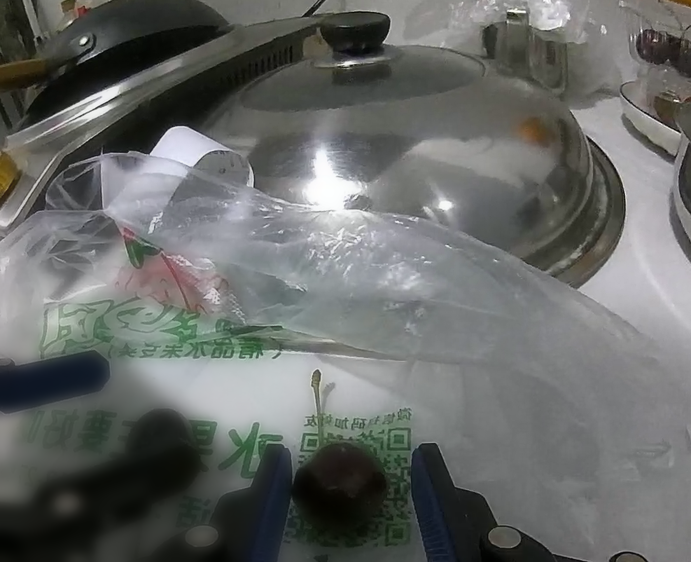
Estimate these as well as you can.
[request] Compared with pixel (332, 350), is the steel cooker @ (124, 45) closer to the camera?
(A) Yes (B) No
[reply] (B) No
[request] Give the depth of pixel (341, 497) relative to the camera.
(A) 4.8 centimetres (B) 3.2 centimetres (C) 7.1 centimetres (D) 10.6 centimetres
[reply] (D) 10.6 centimetres
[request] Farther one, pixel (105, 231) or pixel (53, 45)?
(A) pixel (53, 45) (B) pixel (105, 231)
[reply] (A) pixel (53, 45)
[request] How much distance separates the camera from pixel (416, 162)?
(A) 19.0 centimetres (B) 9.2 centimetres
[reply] (A) 19.0 centimetres
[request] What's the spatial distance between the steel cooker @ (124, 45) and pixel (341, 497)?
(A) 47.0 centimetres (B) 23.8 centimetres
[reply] (A) 47.0 centimetres
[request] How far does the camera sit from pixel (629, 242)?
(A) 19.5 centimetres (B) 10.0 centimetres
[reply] (A) 19.5 centimetres
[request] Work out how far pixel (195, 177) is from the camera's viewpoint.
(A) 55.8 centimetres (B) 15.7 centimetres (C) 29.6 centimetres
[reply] (B) 15.7 centimetres
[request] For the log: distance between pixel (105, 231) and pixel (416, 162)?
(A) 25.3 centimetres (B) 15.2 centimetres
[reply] (B) 15.2 centimetres
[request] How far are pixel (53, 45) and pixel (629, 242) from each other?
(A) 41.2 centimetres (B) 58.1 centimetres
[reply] (B) 58.1 centimetres
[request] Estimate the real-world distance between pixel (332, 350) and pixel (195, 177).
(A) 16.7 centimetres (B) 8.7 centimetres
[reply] (B) 8.7 centimetres
